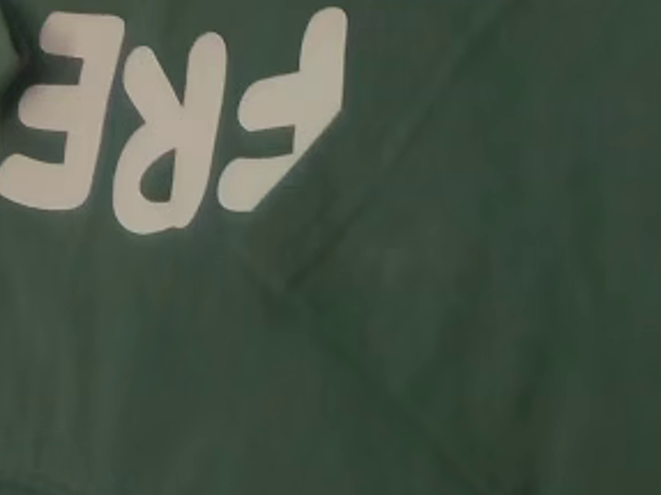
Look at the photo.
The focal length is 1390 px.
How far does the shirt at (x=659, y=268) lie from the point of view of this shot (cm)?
26.9 cm

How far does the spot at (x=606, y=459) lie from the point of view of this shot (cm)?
26.7 cm

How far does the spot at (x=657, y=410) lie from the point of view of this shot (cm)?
26.3 cm

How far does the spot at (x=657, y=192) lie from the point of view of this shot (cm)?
27.4 cm

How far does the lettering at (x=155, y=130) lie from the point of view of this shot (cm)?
36.0 cm

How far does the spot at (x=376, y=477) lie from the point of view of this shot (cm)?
29.7 cm

